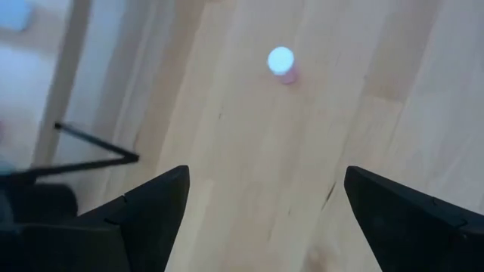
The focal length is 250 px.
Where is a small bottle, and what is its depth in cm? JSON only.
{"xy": [281, 56], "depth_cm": 24.8}
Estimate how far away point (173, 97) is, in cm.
35.8
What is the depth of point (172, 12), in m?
0.363
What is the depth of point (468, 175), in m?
0.250
